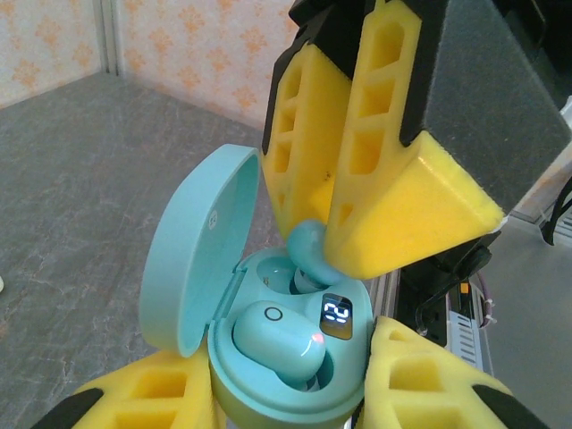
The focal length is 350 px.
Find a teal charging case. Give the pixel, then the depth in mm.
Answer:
(255,398), 68 mm

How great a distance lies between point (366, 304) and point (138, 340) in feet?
1.144

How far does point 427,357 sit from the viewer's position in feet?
0.229

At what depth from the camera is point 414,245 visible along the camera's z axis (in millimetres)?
82

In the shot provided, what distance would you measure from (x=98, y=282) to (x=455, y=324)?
46.8cm

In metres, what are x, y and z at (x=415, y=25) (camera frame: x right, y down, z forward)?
(0.028, -0.039, 0.072)

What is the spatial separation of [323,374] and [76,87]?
845 millimetres

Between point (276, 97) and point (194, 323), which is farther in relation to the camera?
point (276, 97)

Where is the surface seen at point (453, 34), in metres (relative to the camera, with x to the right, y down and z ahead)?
(0.033, -0.035, 0.067)

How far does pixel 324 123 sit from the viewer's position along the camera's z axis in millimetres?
110

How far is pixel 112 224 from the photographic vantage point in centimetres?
48.3

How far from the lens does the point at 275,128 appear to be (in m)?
0.121

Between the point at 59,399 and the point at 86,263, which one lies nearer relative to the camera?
the point at 59,399

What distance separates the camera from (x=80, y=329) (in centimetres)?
37.0

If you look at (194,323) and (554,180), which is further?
(554,180)

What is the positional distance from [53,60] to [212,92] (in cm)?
32.1

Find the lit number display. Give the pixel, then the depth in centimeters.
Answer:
[337, 317], 8.8 centimeters

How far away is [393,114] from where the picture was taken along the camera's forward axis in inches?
2.88

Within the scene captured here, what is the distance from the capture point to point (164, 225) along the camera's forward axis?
0.061 m
